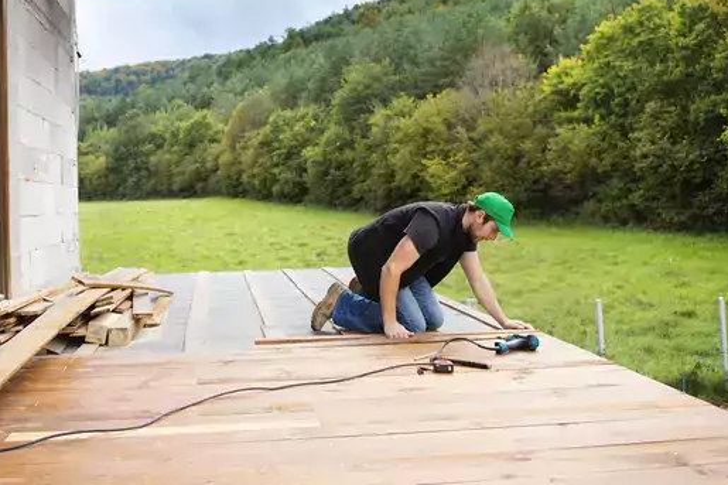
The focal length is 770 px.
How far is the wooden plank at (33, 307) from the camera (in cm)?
435.2
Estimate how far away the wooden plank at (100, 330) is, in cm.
409.4
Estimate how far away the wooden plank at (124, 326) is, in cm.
417.6
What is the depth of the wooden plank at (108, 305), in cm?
485.5
